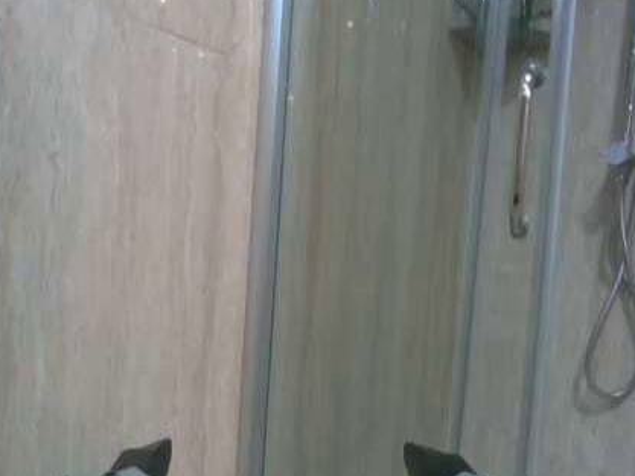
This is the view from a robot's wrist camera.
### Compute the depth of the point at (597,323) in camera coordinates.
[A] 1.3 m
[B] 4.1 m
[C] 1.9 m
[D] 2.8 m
[A]

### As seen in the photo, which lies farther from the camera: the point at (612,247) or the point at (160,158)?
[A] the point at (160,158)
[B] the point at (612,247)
[B]

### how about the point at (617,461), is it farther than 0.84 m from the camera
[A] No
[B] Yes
[B]

